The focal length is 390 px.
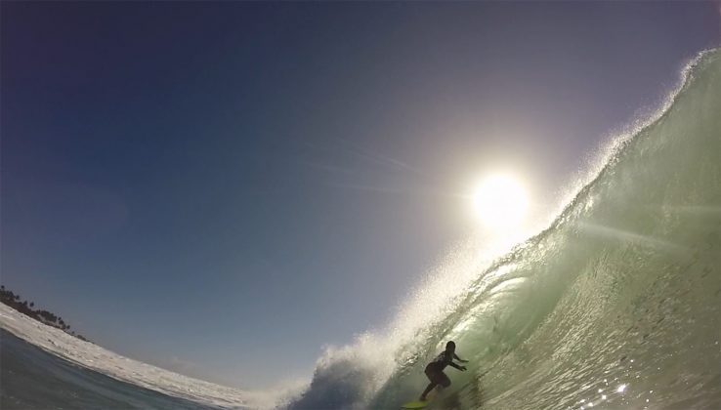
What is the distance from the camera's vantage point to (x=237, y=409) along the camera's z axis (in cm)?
1769

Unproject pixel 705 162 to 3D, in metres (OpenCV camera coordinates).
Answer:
(6.16, -0.76, 6.88)

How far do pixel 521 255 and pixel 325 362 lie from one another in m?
6.90

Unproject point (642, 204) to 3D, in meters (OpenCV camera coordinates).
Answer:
(5.68, -0.01, 7.77)

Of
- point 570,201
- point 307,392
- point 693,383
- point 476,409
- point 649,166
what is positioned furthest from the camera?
point 307,392

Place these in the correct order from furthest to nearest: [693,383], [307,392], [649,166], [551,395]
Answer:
[307,392] → [649,166] → [551,395] → [693,383]

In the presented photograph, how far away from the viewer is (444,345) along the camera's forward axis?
9633mm

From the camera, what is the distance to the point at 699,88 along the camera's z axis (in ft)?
25.1

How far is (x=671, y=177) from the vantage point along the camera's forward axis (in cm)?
731

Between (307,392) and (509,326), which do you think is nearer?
(509,326)

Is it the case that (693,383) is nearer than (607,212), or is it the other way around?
(693,383)

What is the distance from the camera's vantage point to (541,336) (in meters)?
7.44

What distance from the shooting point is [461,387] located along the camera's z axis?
25.4 feet

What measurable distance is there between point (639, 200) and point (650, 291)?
112 inches

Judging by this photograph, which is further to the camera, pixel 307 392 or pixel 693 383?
pixel 307 392

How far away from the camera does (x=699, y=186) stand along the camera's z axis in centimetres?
670

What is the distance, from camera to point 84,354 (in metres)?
18.0

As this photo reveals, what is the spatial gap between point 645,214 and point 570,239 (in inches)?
76.7

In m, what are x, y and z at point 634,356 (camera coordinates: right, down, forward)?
(3.27, 1.81, 4.59)

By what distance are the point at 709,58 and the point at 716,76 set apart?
0.73m

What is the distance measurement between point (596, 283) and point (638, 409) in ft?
14.7

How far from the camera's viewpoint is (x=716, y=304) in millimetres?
4453

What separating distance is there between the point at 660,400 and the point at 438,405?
4756 mm
